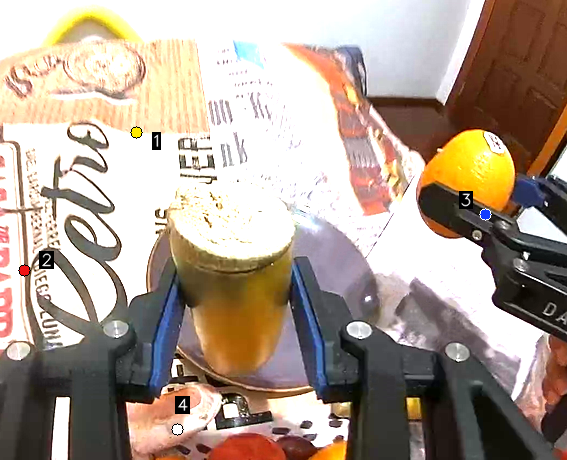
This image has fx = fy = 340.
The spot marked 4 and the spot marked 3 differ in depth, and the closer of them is the spot marked 3.
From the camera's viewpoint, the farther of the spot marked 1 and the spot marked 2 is the spot marked 1.
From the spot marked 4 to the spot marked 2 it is 0.184 m.
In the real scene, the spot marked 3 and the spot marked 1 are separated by 0.375 m, point to point.
